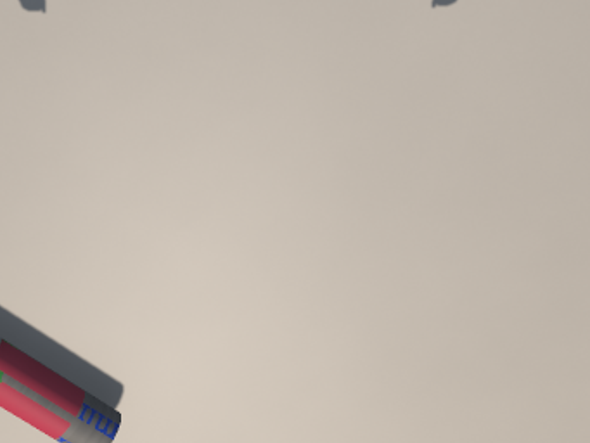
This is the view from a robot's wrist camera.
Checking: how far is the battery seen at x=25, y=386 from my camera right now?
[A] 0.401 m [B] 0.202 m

B

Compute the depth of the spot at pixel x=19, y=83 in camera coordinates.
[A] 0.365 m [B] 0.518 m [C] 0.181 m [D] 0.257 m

C

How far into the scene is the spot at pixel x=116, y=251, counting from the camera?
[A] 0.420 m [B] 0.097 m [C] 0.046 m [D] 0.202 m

D

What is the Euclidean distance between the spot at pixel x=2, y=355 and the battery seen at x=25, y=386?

0.009 m

